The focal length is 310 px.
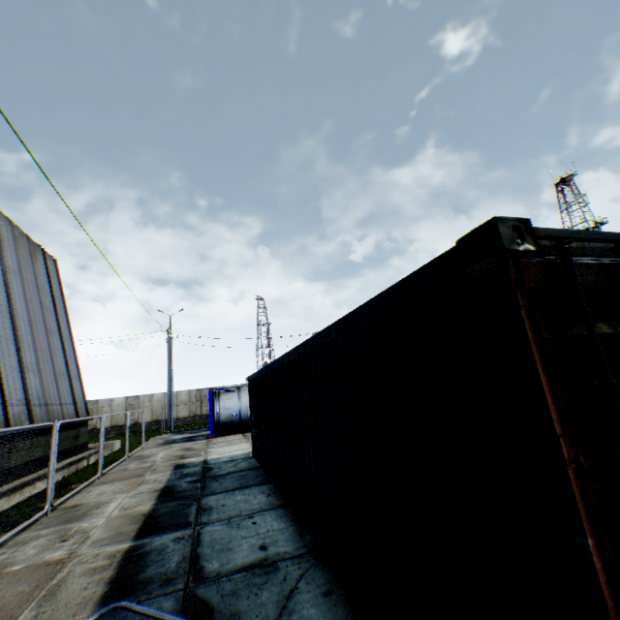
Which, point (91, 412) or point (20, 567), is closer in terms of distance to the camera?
point (20, 567)

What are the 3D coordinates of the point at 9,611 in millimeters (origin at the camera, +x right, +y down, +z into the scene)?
(-3768, 3780, 3883)

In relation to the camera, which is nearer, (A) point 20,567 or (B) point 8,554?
(A) point 20,567

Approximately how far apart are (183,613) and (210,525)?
2.47 metres

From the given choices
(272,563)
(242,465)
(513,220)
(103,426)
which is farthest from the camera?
(103,426)

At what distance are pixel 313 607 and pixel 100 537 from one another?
16.1ft

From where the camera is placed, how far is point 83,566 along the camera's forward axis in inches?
190

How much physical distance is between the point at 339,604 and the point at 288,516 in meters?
2.65

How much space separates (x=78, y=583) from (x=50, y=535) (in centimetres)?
288

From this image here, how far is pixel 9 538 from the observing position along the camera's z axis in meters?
6.39

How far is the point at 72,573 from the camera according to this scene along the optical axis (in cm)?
466

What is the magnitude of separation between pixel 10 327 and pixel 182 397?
2372 cm

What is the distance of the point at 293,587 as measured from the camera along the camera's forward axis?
12.1ft

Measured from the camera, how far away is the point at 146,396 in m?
32.8

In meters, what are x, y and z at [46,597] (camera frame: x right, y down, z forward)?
(-3.48, 3.80, 4.10)

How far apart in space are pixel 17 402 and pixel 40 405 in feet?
5.01

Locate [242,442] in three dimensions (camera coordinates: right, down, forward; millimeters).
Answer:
(-3427, 6732, 15781)

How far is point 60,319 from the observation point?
16797 mm

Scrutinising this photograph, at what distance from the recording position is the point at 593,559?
1.24 m

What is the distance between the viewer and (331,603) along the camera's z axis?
3.35m

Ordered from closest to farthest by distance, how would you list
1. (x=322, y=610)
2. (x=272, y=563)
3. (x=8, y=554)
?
(x=322, y=610), (x=272, y=563), (x=8, y=554)

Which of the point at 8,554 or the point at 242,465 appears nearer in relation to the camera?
the point at 8,554

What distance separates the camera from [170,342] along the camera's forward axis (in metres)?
26.4
